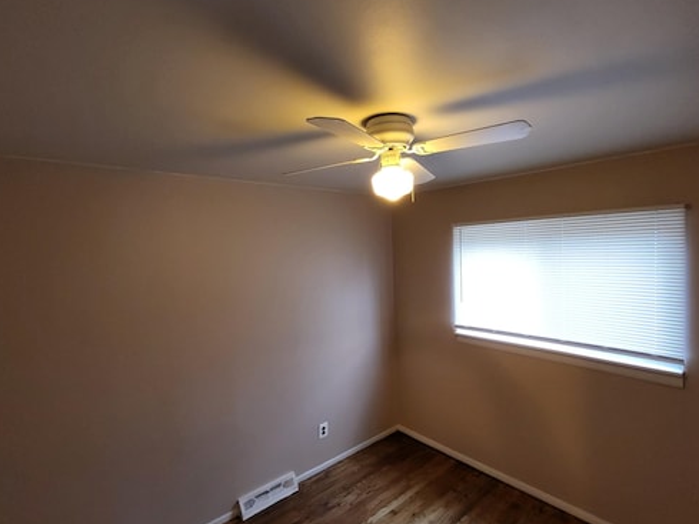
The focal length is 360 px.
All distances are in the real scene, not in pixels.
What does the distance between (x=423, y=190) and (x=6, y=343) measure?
2.89 meters

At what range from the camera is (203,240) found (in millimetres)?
2486

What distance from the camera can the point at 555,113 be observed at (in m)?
1.44

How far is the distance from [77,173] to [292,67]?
1.64m

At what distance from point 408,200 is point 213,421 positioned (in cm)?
239

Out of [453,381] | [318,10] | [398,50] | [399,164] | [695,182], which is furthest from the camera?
[453,381]

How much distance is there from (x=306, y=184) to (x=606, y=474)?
2828 millimetres

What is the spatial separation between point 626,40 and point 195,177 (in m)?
2.32

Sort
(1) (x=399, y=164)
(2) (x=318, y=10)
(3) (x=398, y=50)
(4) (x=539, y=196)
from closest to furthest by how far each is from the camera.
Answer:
(2) (x=318, y=10), (3) (x=398, y=50), (1) (x=399, y=164), (4) (x=539, y=196)

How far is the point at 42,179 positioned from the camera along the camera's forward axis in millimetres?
1967

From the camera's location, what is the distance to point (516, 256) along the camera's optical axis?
2692 millimetres

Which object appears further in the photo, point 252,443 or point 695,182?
point 252,443

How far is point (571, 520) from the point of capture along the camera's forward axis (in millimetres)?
2372

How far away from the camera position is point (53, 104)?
4.33 feet

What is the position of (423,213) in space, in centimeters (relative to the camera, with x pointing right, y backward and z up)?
(70, -329, 45)

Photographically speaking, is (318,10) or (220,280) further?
(220,280)

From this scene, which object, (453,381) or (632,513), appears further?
(453,381)

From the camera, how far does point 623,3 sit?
780 millimetres

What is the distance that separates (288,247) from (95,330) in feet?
4.26

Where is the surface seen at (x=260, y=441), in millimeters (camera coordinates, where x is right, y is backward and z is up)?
(-636, -2753, -1315)

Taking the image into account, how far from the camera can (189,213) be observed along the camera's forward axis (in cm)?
243

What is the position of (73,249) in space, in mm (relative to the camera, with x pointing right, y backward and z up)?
(-1474, -2048, 75)

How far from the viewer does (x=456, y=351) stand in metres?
3.09
